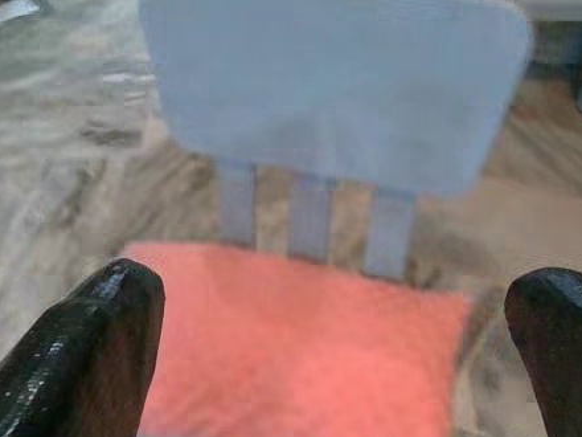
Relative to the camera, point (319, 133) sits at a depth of 535 millimeters.
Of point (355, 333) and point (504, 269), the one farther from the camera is point (504, 269).
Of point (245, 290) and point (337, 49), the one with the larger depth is point (245, 290).
